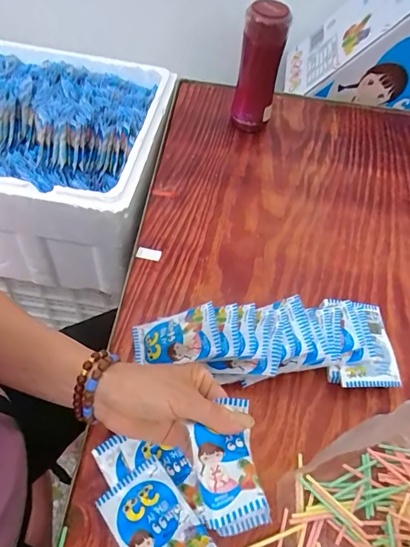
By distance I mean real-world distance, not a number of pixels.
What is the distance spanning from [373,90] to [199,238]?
49.6 cm

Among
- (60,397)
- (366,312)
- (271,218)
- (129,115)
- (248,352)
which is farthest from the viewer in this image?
(129,115)

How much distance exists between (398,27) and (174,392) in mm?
710

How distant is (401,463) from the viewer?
0.408m

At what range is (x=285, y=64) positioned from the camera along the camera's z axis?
89.2cm

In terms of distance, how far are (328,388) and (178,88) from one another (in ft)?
2.015

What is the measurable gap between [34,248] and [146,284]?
246 millimetres

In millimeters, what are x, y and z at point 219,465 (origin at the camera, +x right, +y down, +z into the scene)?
(10, 140, 289)

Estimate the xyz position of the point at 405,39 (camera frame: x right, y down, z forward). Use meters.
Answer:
(0.342, -0.397, 0.704)

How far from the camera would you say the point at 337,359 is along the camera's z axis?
44.9 centimetres

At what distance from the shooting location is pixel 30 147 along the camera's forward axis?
0.807 metres

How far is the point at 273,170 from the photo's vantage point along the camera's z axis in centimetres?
68.5

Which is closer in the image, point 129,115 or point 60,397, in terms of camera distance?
point 60,397

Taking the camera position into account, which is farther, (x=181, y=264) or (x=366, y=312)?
(x=181, y=264)

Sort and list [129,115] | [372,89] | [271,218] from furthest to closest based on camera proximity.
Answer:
[372,89] > [129,115] > [271,218]

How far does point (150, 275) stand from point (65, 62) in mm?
543

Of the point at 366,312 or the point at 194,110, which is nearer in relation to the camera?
the point at 366,312

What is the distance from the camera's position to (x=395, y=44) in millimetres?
708

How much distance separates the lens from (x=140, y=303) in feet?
1.654

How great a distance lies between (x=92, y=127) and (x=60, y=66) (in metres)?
0.194

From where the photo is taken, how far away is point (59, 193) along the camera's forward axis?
0.569 meters

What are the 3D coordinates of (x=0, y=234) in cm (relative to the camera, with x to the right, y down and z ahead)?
(-32.3, -6.2, 63.6)

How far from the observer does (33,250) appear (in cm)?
65.7
